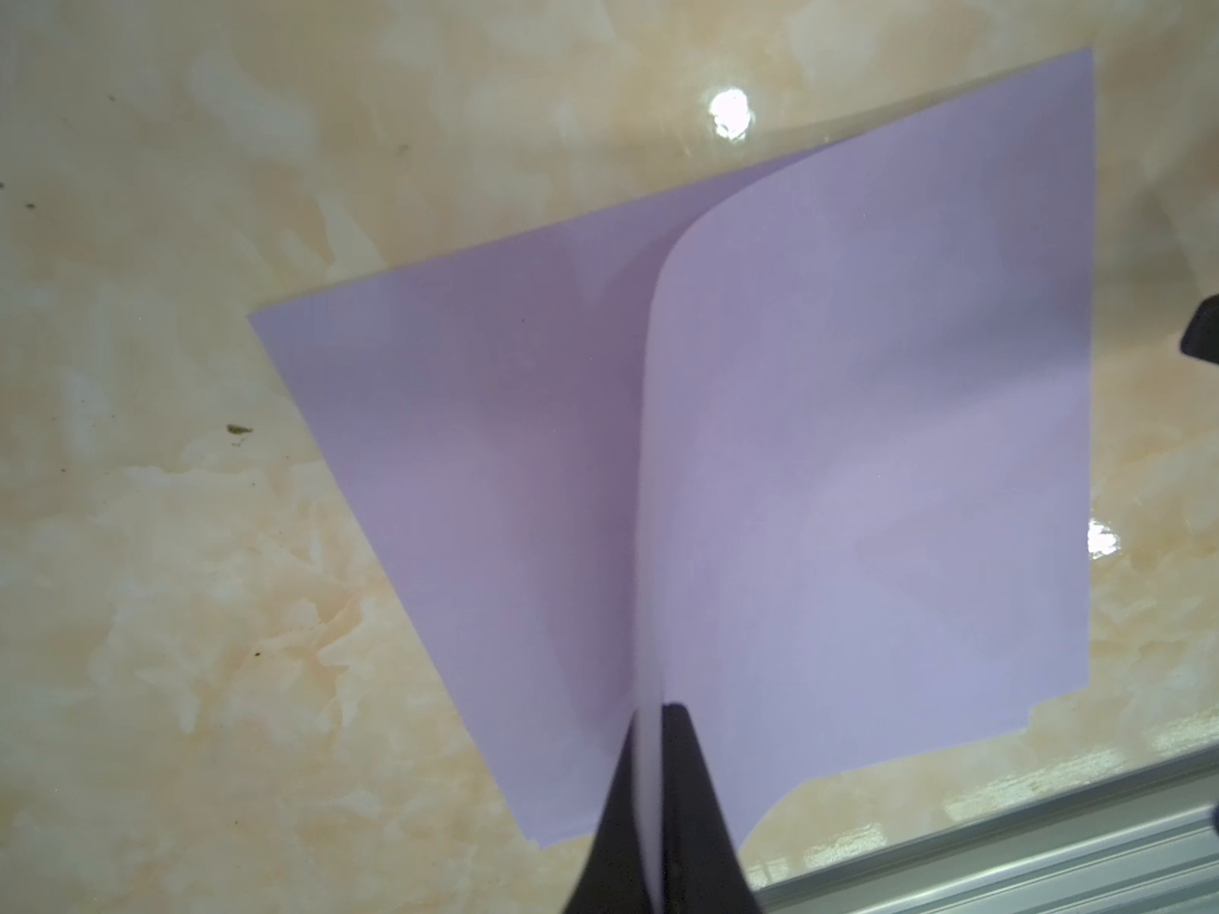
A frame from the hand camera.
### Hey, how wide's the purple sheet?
8.4 in.

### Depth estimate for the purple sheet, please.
5.2 in.

